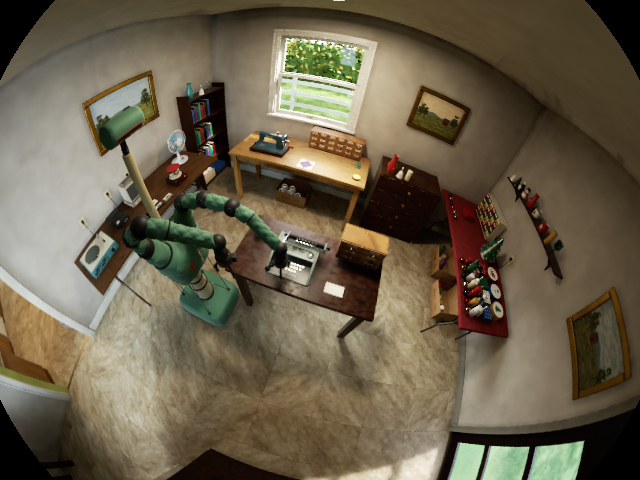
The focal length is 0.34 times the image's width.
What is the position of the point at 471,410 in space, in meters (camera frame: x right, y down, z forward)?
(1.471, 1.656, 1.247)

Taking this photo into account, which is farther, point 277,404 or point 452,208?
point 452,208

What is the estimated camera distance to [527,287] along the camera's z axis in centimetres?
127.1

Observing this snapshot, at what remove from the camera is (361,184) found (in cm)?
214.1

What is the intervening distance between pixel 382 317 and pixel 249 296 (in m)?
1.350

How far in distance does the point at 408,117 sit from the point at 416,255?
173.5 cm

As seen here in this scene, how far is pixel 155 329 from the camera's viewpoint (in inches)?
62.75

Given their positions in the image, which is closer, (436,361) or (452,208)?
(436,361)

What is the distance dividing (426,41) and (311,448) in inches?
151.82

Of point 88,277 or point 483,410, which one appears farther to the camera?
point 483,410

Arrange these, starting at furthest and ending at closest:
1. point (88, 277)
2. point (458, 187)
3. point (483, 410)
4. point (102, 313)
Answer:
point (458, 187) > point (102, 313) > point (483, 410) > point (88, 277)

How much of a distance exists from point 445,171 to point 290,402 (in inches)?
118.59

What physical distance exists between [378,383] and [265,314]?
127.8 centimetres

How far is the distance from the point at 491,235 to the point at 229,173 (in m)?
3.746

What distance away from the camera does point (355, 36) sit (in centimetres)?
144.6

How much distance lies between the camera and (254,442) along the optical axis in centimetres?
118.5

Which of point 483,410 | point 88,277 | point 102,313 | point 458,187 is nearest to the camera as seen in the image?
point 88,277

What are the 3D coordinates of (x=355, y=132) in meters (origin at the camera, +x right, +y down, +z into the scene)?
(0.421, -1.275, 2.317)

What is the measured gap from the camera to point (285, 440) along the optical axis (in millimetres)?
1245

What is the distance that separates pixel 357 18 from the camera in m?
1.280

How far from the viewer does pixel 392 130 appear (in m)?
2.155

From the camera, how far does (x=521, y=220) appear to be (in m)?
1.547

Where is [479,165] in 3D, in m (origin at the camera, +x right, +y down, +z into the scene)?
(1.964, -0.917, 2.036)
